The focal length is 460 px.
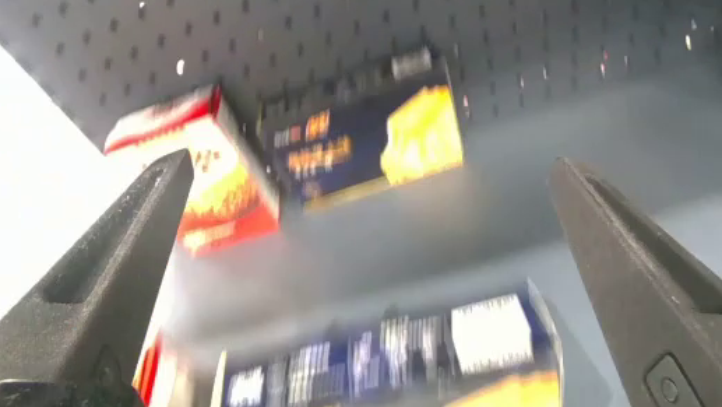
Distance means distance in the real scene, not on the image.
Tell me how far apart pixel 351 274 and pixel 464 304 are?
98 mm

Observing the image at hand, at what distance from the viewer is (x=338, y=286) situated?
0.39 metres

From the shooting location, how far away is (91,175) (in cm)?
36.1

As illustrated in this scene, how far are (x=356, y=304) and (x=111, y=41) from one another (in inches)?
10.35

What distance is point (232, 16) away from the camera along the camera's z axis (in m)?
0.30

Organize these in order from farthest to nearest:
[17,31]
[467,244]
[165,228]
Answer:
[467,244]
[17,31]
[165,228]

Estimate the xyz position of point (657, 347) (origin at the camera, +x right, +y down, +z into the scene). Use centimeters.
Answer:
(5.0, 2.4, 8.1)

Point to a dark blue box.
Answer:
(390, 358)

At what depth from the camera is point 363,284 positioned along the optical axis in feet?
1.27

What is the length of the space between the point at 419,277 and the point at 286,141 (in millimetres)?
153

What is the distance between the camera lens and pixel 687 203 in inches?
14.43

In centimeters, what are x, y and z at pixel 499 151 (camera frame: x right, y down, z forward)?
(12.3, -4.6, 41.9)

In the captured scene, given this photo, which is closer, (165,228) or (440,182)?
(165,228)

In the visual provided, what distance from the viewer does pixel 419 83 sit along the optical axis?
347mm

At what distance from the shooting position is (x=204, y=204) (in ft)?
1.17

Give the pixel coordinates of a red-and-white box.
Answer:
(201, 183)

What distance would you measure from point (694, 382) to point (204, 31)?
12.30 inches

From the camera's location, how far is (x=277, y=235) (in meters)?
0.45
